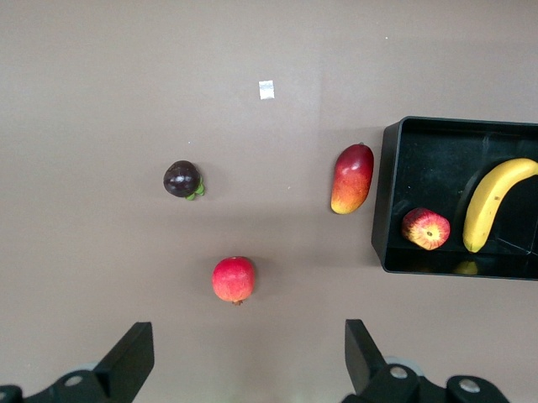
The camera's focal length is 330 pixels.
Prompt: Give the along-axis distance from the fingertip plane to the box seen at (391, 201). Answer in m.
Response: Something like 0.341 m.

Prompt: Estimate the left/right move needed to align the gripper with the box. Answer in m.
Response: From here, 0.194 m right.

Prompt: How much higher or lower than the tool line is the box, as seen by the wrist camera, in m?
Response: 0.037 m up.

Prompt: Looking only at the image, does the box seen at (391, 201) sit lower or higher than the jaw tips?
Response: In the image, the box seen at (391, 201) appears higher than the jaw tips.

